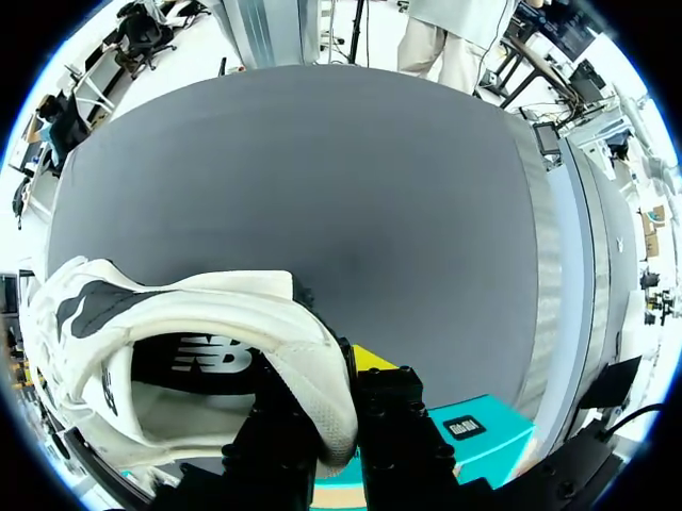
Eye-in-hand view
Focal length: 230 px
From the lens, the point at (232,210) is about 305 mm away.
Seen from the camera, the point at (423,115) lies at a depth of 340 mm.
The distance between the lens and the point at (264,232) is 304 mm.
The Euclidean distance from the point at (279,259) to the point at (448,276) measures 249 mm.
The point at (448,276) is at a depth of 314 mm.
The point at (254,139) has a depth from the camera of 316 mm.
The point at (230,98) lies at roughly 322 mm from the camera.
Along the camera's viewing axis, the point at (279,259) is 302 mm out.
